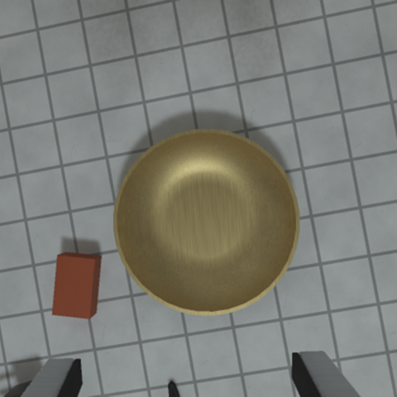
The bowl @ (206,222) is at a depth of 33.7 centimetres.
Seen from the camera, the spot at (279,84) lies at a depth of 33.9 centimetres.
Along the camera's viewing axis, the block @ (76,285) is 32.6 centimetres out.
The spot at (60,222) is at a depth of 34.7 centimetres.
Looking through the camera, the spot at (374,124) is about 33.5 centimetres away.
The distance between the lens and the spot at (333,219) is 33.7 centimetres.
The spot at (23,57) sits 34.8 centimetres from the camera.
